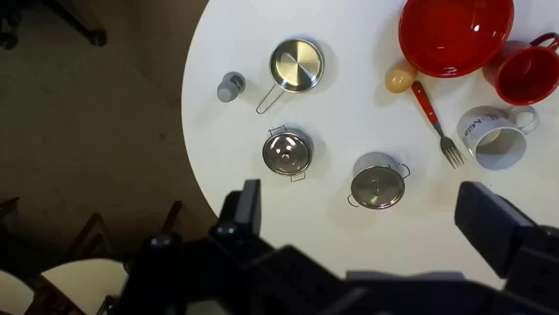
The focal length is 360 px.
1. Which is at a greater distance from the camera, the red mug seen at 522,72 or the spot at 359,147?
The spot at 359,147.
2. Which is at a greater distance from the camera, the spot at 9,233 or the red-handled fork seen at 426,104?
The spot at 9,233.
3. Which is at a greater distance from the camera, the spot at 545,236 or the spot at 372,61?
The spot at 372,61.
4. Compute the depth of the brown egg seen at 400,77 in camera coordinates.
Approx. 58.2 centimetres.
5. Judge whether the spot at 548,38 lies more than 30 centimetres away from the camera. (yes/no)
Yes.
